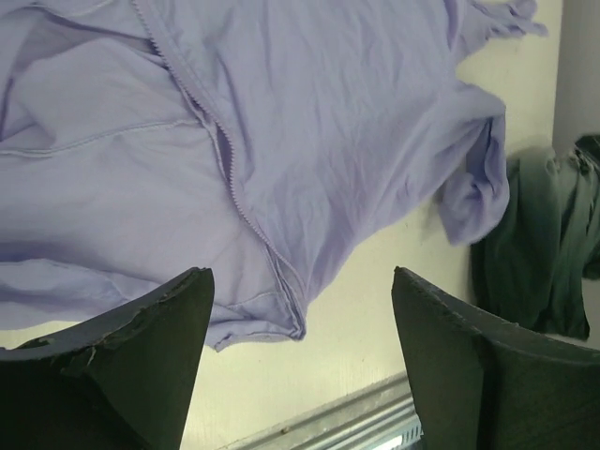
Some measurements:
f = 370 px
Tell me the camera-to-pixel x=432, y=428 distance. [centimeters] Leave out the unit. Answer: 10.0
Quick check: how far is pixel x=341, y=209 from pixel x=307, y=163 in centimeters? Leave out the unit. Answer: 6.6
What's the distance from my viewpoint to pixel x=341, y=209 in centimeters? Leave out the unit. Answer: 42.1
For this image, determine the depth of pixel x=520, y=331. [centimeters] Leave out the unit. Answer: 8.2
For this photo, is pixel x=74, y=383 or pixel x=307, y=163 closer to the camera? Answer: pixel x=74, y=383
